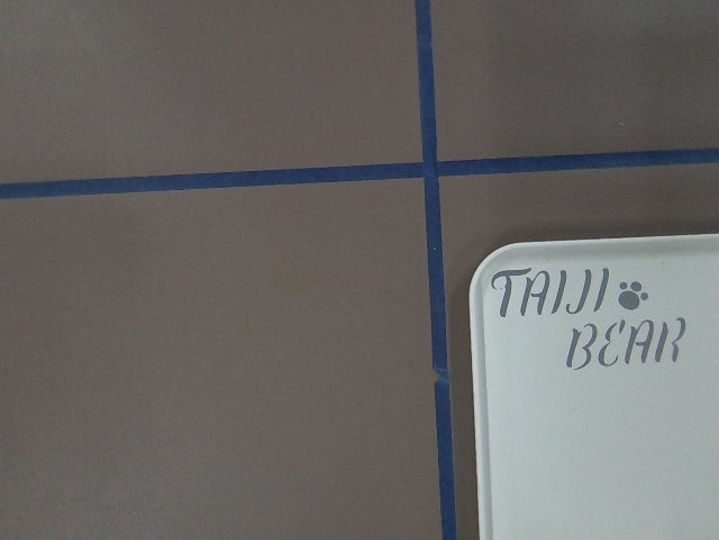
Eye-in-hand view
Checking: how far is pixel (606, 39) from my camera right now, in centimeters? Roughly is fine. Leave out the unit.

34

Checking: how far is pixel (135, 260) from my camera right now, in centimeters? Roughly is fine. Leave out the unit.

34

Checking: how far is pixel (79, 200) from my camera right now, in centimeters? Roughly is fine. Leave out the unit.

34

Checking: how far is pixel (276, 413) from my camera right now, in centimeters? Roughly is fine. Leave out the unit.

35

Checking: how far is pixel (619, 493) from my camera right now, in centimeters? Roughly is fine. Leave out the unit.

35

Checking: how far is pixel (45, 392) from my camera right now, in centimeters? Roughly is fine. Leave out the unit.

35

